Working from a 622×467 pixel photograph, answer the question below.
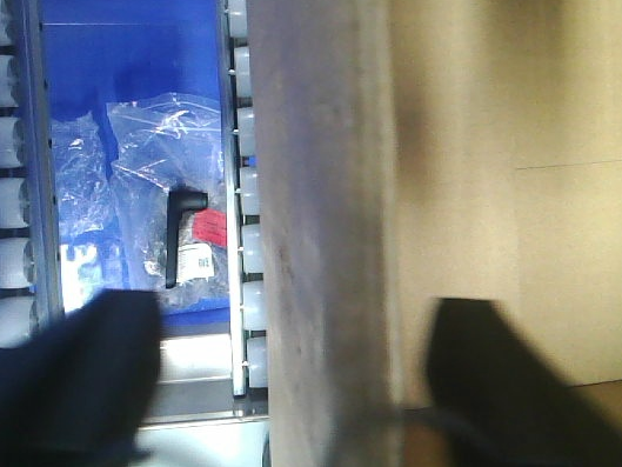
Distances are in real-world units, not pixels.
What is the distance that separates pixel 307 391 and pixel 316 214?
3.8cm

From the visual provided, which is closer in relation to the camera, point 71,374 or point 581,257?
point 71,374

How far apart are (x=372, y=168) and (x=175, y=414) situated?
0.343 metres

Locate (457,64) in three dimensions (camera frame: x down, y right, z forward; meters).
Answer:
(-0.087, 0.076, 0.301)

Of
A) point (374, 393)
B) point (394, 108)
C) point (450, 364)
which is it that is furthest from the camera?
point (394, 108)

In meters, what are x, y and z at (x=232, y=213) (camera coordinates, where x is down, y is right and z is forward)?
(-0.013, -0.049, 0.362)

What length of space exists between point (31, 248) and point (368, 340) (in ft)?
1.042

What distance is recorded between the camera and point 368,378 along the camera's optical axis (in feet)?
0.242

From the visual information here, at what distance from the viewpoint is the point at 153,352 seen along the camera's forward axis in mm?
102

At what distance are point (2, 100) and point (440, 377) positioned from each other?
1.047 feet

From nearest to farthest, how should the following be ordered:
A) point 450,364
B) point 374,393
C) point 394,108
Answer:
1. point 374,393
2. point 450,364
3. point 394,108

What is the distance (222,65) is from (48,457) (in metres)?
0.312

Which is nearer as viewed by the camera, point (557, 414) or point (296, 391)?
point (557, 414)

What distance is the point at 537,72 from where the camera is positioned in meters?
0.311

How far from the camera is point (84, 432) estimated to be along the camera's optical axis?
78 mm

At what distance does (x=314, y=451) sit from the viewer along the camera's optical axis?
0.103 meters

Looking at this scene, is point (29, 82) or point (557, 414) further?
point (29, 82)

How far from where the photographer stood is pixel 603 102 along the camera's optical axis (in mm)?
320

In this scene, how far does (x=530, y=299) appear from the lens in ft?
1.046

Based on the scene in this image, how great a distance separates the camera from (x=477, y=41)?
0.988 feet

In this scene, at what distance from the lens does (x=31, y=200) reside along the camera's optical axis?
0.338 meters

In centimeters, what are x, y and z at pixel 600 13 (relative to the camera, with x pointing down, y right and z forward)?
(-11.8, 15.5, 31.7)

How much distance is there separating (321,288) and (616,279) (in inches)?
11.65
